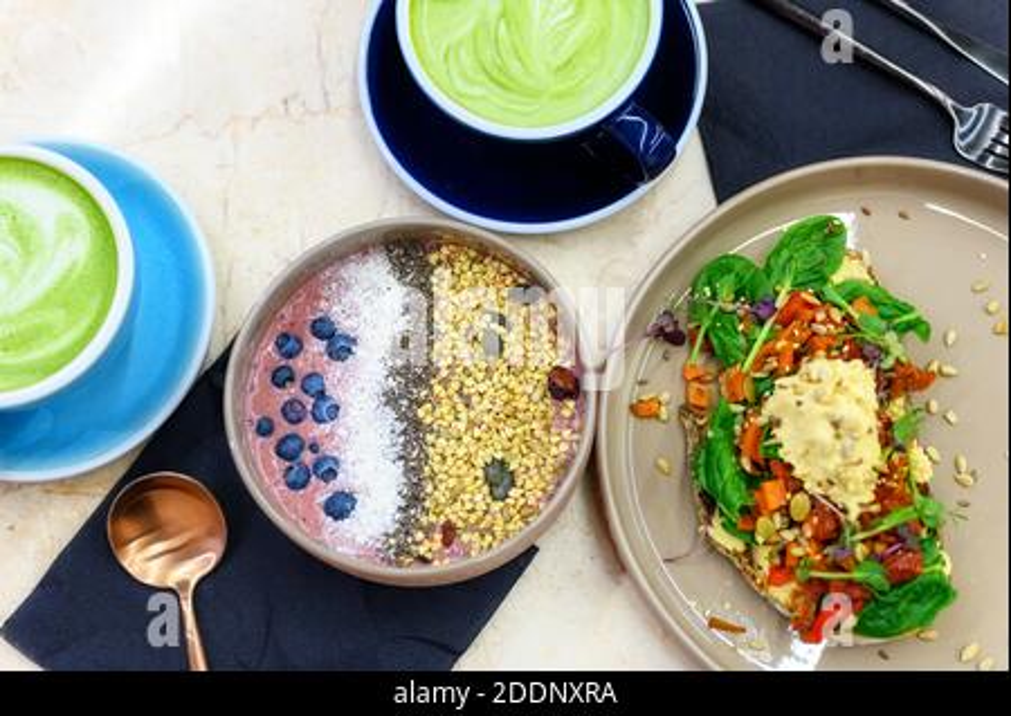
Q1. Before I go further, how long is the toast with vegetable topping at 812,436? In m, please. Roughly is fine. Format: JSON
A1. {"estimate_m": 0.16}

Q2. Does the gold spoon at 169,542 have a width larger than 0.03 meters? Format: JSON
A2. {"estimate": true}

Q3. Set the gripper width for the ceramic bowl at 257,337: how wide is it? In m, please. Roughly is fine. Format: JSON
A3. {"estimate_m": 0.15}

